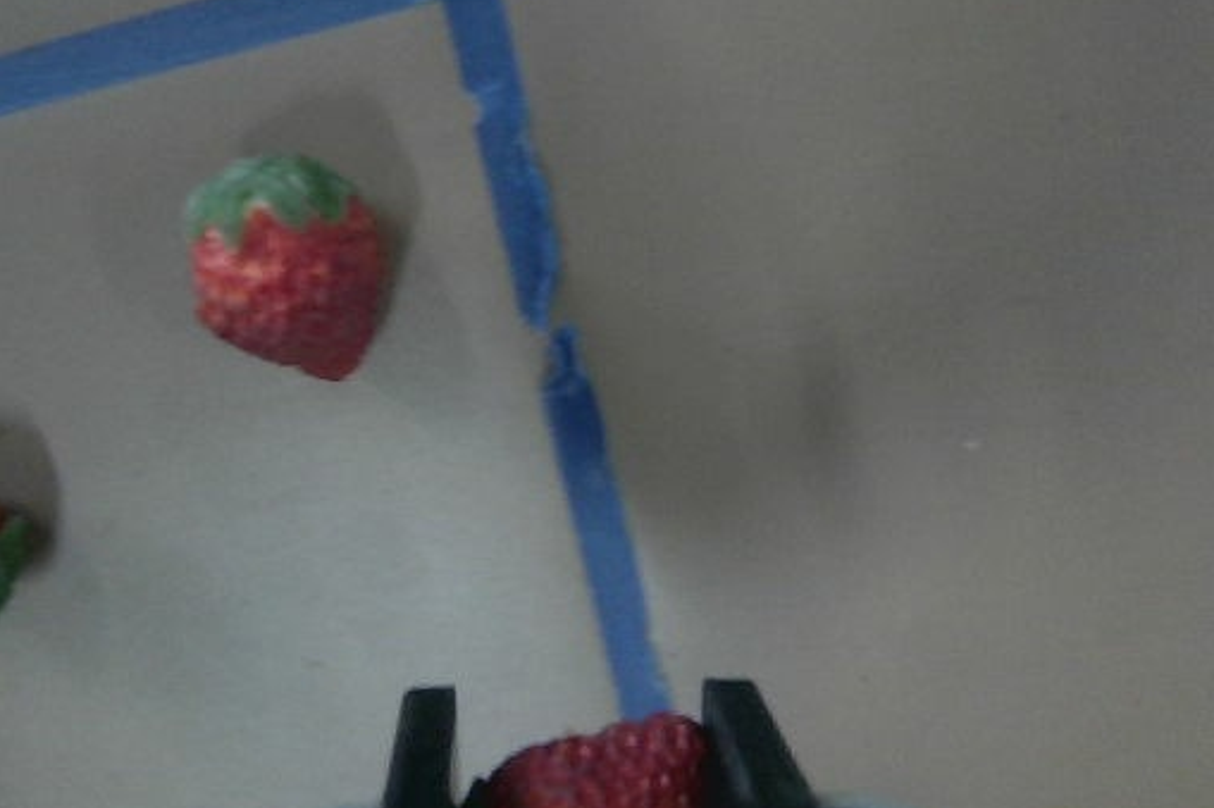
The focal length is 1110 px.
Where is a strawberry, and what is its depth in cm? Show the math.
Position in the image: (287, 251)
Edge pixels: (286, 156), (286, 363)
Apparent size = 363 - 156 = 207 px
True size ≈ 3.3 cm
Distance = focal length × true size / apparent size = 1110 × 3.3 / 207 = 17.7 cm
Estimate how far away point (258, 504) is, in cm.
20.7
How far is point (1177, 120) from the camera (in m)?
0.174
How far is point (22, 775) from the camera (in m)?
0.228
